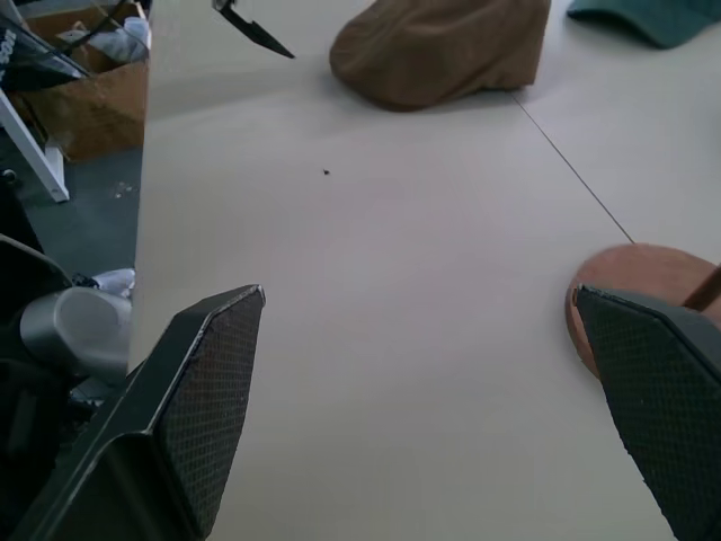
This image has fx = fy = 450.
> Depth reading at the surface at 659,55? (in millimetres) Return JSON.
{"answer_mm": 524}
> Depth reading at the surface at 521,127? (in millimetres) Return JSON.
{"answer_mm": 439}
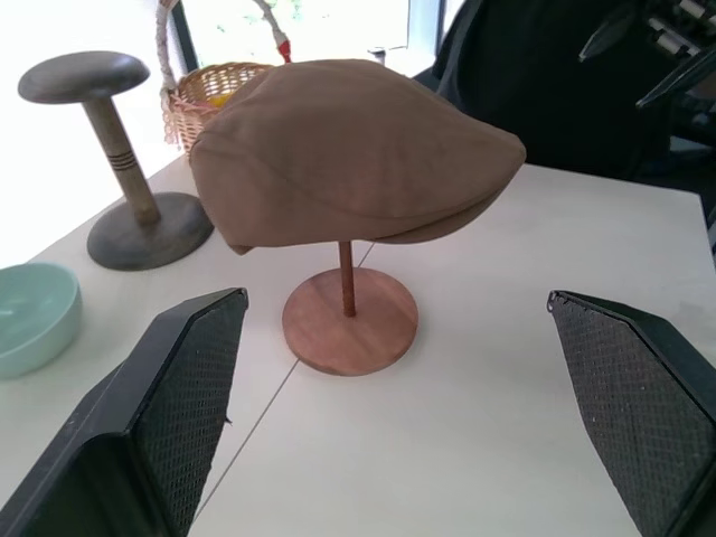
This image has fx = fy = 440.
> Depth reading at the surface at 252,386? (in millimetres) Return JSON.
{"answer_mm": 391}
> Depth reading at the surface at 375,65? (in millimetres) Return JSON.
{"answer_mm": 324}
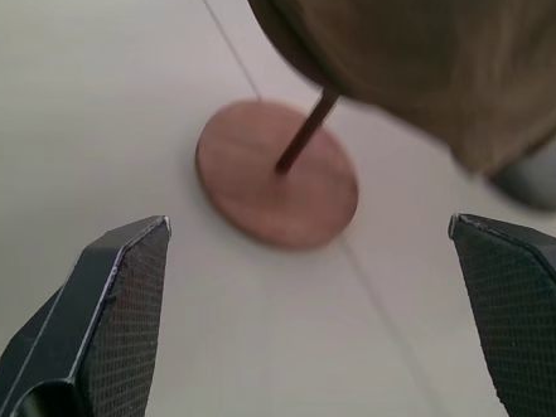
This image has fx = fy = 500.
> Depth reading at the surface at 226,195? (in millimetres) Return JSON.
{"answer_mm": 371}
> Depth reading at the surface at 153,325? (in millimetres) Return JSON.
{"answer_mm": 87}
